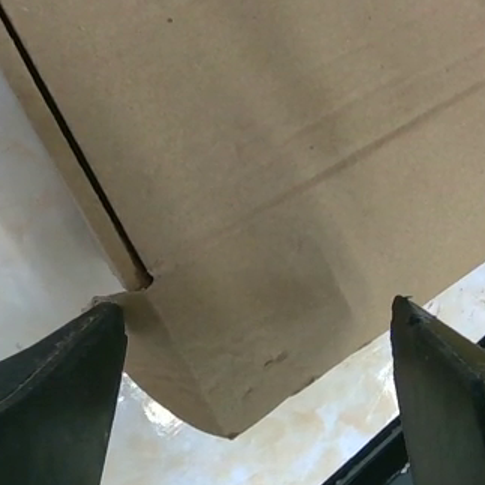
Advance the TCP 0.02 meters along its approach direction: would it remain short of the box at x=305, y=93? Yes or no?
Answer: yes
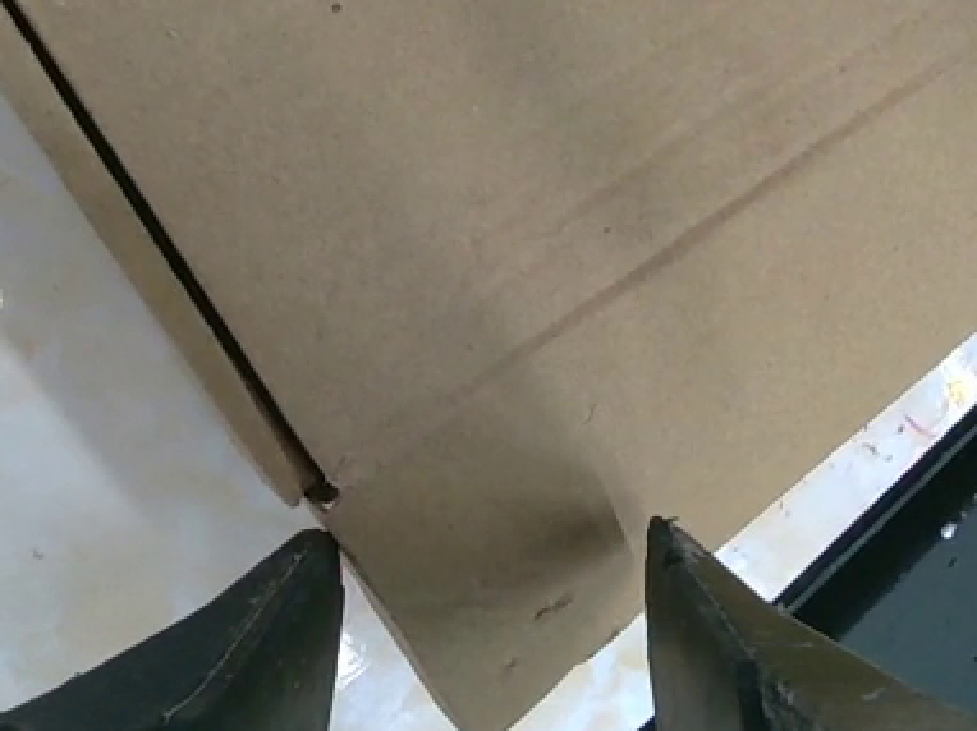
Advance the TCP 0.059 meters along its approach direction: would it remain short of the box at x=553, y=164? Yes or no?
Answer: no
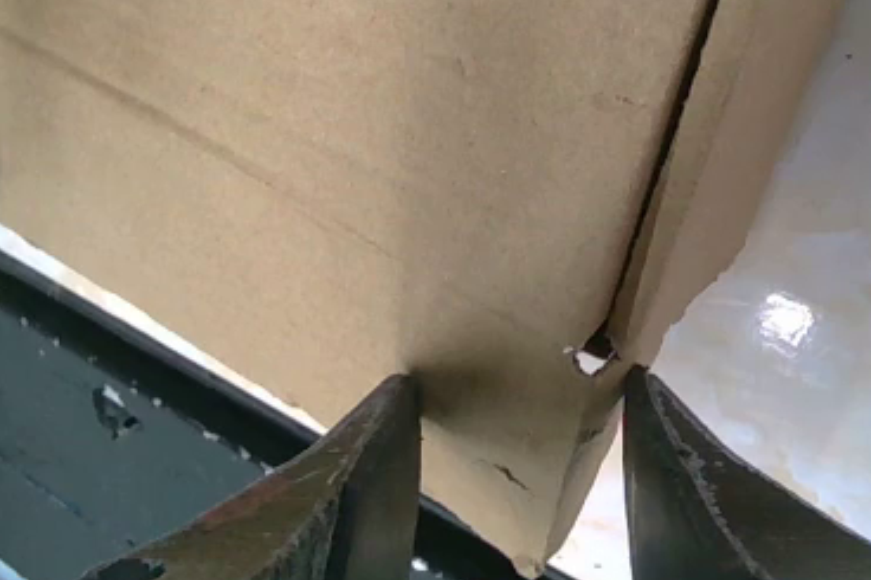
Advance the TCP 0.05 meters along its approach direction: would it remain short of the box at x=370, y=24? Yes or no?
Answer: no
